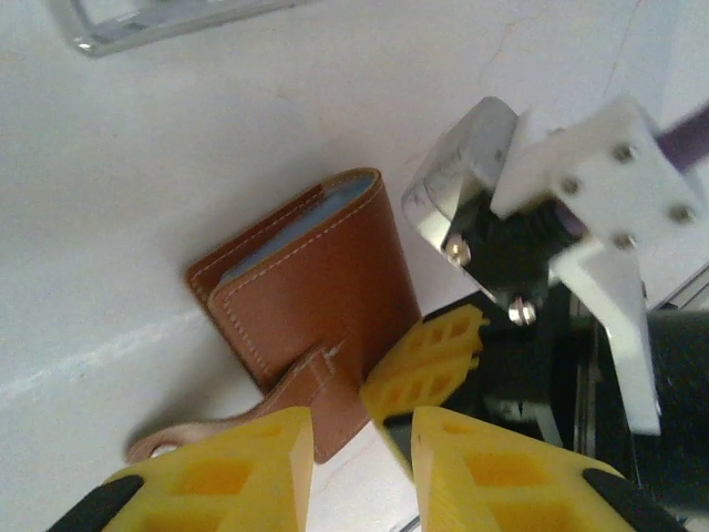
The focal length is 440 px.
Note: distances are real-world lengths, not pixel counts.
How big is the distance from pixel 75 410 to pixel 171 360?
31 mm

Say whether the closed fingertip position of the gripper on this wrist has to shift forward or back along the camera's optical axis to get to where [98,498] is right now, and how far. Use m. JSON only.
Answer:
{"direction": "back", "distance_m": 0.036}

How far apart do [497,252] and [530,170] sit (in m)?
0.017

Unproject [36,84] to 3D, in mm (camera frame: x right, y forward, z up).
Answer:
(-79, 107, 45)

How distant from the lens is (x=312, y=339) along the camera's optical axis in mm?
155

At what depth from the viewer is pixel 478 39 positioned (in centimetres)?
18.9

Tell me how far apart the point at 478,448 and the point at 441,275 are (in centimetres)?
15.4

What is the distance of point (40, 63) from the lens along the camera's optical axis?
10.6 cm

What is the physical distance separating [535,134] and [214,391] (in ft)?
0.451

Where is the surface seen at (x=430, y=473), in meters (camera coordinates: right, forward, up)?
(0.013, 0.073, -0.035)

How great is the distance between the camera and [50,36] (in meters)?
0.106

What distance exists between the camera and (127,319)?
5.37 inches

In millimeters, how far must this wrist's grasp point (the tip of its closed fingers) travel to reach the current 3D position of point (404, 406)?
58

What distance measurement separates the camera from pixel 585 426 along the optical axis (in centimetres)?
10.9

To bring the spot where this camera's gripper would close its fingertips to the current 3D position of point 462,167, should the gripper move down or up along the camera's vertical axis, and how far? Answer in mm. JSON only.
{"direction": "up", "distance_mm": 55}

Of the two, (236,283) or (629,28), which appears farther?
(629,28)

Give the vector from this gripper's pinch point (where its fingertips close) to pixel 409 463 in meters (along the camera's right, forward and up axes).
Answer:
(0.017, 0.059, -0.035)

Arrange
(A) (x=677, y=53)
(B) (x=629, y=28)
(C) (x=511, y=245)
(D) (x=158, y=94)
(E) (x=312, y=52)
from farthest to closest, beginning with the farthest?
(A) (x=677, y=53), (B) (x=629, y=28), (E) (x=312, y=52), (D) (x=158, y=94), (C) (x=511, y=245)

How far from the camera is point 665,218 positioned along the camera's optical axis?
0.248 ft

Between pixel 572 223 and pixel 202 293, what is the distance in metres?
0.112

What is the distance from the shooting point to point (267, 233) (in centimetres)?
15.4

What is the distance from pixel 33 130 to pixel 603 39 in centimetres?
27.6

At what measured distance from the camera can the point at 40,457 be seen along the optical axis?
0.133 m

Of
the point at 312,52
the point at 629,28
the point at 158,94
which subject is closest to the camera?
the point at 158,94

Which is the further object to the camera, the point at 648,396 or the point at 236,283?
the point at 236,283

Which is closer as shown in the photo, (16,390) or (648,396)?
(648,396)

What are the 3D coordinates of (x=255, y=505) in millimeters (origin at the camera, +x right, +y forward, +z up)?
(-13, 56, -31)
